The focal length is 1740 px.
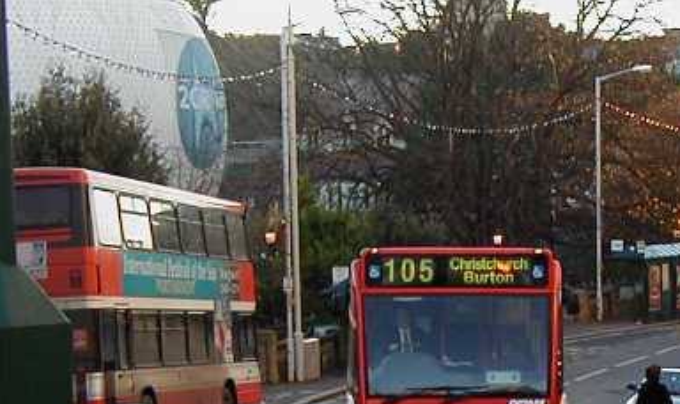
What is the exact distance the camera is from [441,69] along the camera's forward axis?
205 feet

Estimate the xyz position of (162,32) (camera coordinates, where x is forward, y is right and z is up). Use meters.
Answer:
(57.94, -5.86, 5.57)

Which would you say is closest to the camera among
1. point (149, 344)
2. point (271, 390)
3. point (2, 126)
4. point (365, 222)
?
point (2, 126)

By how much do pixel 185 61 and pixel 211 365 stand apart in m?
29.9

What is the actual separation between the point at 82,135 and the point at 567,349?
20781 millimetres

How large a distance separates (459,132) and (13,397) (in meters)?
58.1

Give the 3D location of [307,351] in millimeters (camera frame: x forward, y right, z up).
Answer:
(47348, -892, -4074)

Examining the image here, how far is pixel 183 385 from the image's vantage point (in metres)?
28.5

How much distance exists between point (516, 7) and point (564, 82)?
3.43m

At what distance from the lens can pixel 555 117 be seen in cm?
6451

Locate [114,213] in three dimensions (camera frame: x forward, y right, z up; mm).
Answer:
(25530, -3281, -170)

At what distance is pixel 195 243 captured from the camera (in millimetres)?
29679

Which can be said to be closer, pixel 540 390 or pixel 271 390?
pixel 540 390

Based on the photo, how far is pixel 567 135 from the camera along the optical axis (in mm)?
65956

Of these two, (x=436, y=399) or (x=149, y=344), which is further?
(x=149, y=344)

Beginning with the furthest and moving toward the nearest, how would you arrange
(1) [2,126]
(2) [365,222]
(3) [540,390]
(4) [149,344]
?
(2) [365,222] > (4) [149,344] > (3) [540,390] > (1) [2,126]

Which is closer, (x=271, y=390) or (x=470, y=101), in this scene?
(x=271, y=390)

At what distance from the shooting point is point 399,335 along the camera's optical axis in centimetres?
1971

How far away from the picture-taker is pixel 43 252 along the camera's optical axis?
80.0ft

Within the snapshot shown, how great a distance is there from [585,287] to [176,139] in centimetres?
2515

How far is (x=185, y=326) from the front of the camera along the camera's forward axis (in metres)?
28.7

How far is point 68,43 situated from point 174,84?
444 centimetres

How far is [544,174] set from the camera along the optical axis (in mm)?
64970
